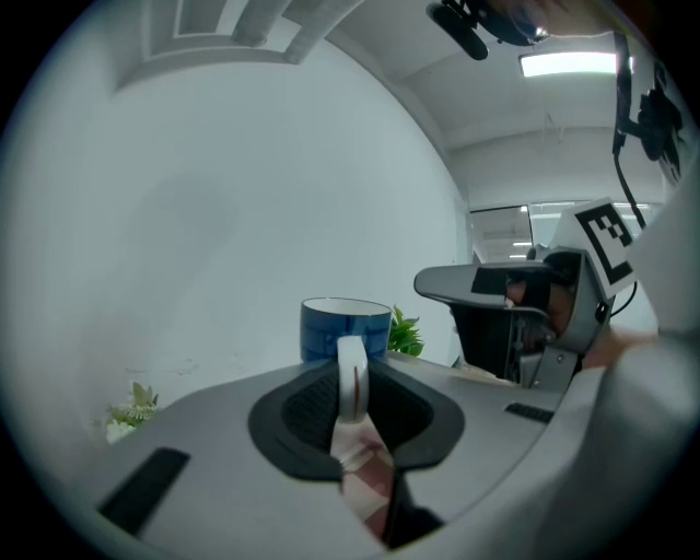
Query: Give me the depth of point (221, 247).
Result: roughly 0.309 m
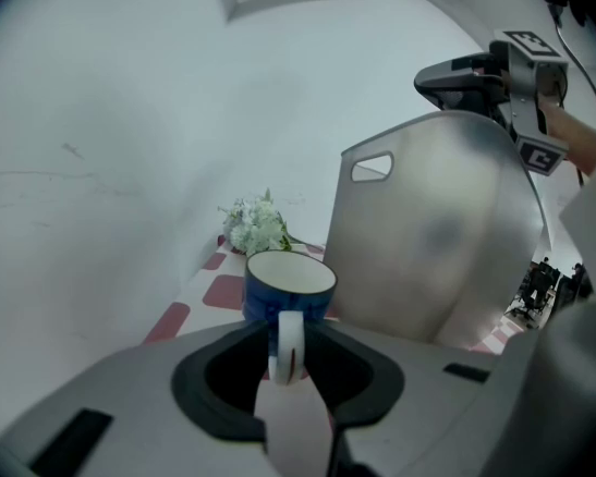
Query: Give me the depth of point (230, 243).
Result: roughly 0.411 m
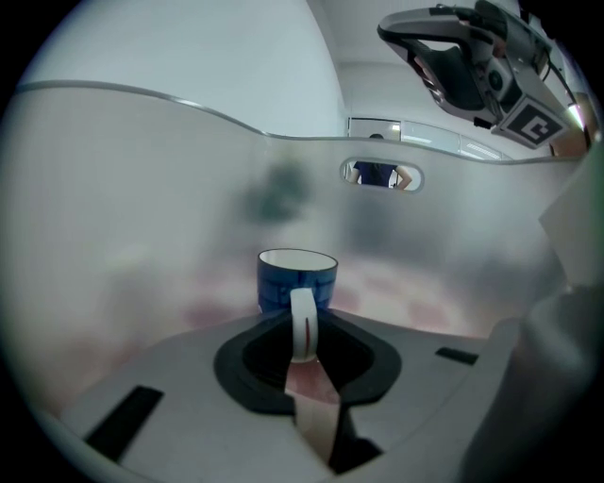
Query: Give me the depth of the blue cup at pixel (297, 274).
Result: roughly 0.099 m
